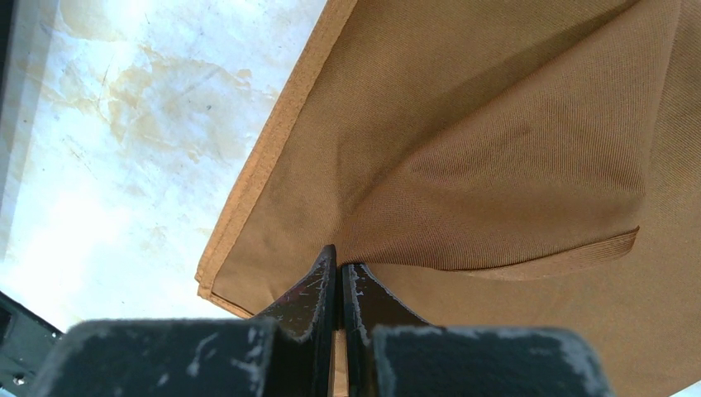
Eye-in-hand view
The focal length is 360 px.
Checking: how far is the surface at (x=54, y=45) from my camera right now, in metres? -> It's roughly 0.172 m from the lens.
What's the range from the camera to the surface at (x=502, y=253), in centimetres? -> I'd say 14.6 cm.
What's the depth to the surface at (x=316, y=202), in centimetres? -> Somewhere near 18.1 cm.
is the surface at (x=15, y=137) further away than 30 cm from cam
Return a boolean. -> False
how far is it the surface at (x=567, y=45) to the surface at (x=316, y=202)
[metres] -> About 0.124 m.
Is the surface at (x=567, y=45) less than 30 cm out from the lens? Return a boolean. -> True
